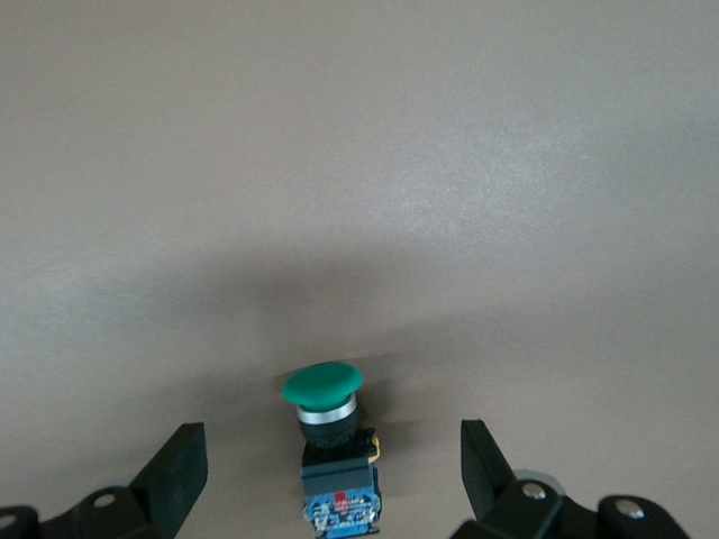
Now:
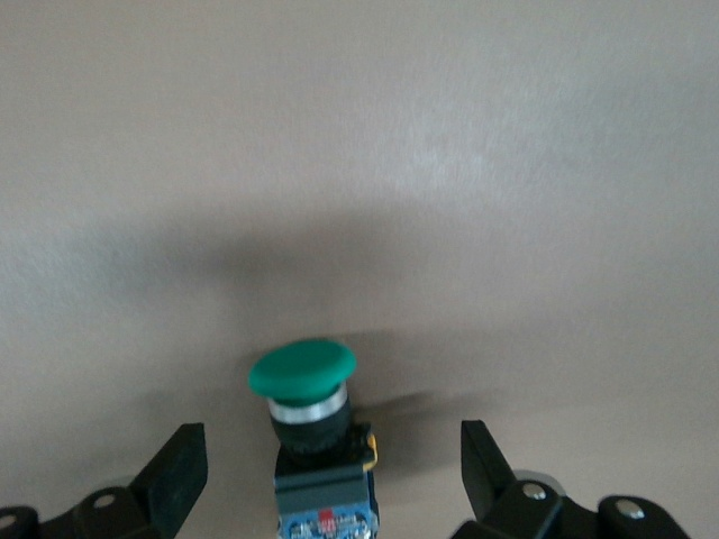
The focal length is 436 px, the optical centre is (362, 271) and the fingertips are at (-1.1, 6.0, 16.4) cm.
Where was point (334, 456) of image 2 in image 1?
[346, 451]
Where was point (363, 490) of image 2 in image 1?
[369, 477]
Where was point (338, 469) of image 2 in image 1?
[349, 461]
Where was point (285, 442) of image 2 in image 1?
[309, 439]
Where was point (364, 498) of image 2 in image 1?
[369, 483]
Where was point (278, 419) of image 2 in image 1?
[303, 421]
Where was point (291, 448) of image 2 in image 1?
[314, 444]
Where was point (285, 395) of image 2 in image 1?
[309, 403]
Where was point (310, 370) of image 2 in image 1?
[327, 385]
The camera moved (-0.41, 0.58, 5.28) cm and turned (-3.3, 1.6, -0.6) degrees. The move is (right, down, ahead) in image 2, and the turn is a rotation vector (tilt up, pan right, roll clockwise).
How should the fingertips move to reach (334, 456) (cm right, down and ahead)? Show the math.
In image 1: (346, 451)
Lens distortion: small
Corrected for the turn = (346, 451) rotated by (3.3, -1.6, 0.6) degrees = (333, 422)
Disparity in y = 422 - 456 = -34 px
Pixels from centre = 422 - 271 = 151 px
Depth = (focal length * move down - pixels from centre * move ahead) / disparity = (436 * 0.58 - 151 * 5.28) / (-34) = (252.88 - 797.28) / (-34) = -544.4 / (-34) = 16.0 cm
Right of the camera = (x - centre x) * depth / focal length = (334 - 362) * 16.0 / 436 = -1.0 cm
Down from the camera = (y - centre y) * depth / focal length = (456 - 271) * 16.0 / 436 = 6.8 cm
Offset = (right, down, depth) - fingertips = (-1.0, 6.8, 16.0) - (-1.1, 6.0, 16.4) = (0.1, 0.8, -0.4) cm
Would closing now pinch that exact spot? yes
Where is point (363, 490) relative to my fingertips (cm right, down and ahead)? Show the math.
In image 1: (369, 477)
Lens distortion: small
Corrected for the turn = (369, 477) rotated by (3.3, -1.6, 0.6) degrees = (355, 447)
Disparity in y = 447 - 490 = -43 px
Pixels from centre = 447 - 271 = 176 px
Depth = (focal length * move down - pixels from centre * move ahead) / disparity = (436 * 0.58 - 176 * 5.28) / (-43) = (252.88 - 929.28) / (-43) = -676.4 / (-43) = 15.7 cm
Right of the camera = (x - centre x) * depth / focal length = (363 - 362) * 15.7 / 436 = 0.0 cm
Down from the camera = (y - centre y) * depth / focal length = (490 - 271) * 15.7 / 436 = 7.9 cm
Offset = (right, down, depth) - fingertips = (0.0, 7.9, 15.7) - (-1.1, 6.0, 16.4) = (1.1, 1.9, -0.7) cm
Would closing now pinch that exact spot? no
